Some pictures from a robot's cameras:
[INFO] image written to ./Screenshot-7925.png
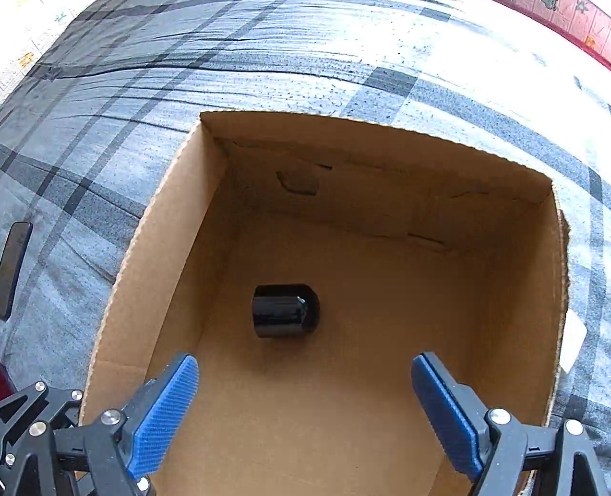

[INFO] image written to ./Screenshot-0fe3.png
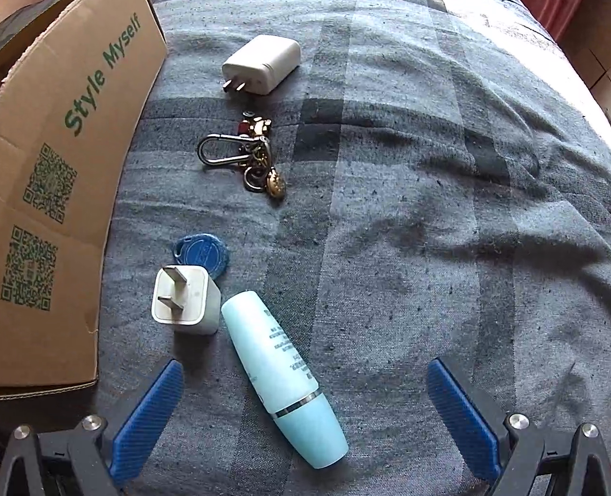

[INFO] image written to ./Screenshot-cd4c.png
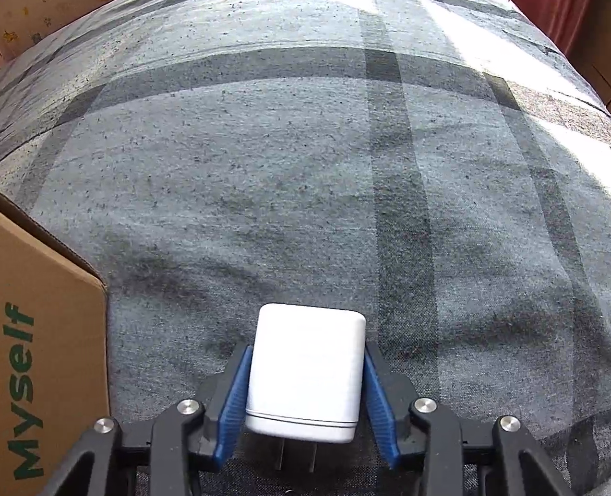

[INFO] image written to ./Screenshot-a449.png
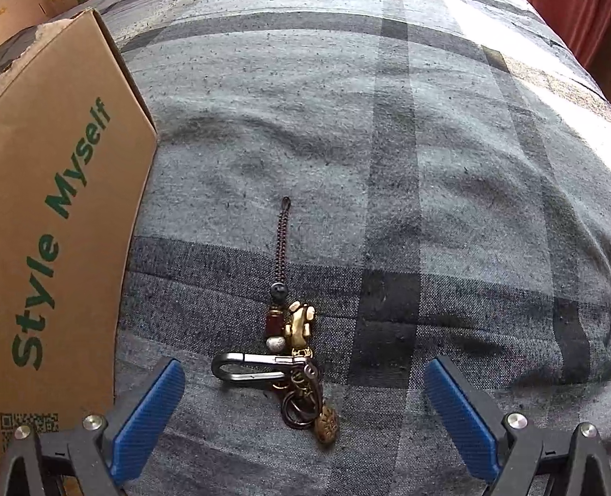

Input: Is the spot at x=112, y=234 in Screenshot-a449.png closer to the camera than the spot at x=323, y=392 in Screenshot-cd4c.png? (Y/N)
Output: N
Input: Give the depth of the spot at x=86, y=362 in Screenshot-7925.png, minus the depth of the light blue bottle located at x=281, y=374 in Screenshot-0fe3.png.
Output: 3.9 inches
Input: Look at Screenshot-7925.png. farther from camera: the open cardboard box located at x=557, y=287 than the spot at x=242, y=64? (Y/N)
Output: N
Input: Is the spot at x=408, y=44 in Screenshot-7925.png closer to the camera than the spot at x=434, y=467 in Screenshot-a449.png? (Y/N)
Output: N
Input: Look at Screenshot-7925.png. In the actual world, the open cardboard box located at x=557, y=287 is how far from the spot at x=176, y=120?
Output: Approx. 16.3 inches
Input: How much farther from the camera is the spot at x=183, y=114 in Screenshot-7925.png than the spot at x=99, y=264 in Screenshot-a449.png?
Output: 8.8 inches
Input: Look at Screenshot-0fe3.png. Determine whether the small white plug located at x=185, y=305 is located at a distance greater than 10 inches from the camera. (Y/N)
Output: N
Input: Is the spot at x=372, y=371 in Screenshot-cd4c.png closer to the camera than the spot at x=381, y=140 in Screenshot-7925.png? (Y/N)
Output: Y
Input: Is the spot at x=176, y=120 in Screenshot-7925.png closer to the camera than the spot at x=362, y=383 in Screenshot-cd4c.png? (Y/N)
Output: N
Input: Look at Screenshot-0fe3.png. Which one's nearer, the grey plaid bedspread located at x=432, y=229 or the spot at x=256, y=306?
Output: The spot at x=256, y=306
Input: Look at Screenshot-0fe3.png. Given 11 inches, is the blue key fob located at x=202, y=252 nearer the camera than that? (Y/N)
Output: Y
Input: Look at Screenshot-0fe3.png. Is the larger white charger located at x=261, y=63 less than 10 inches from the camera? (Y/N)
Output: Y
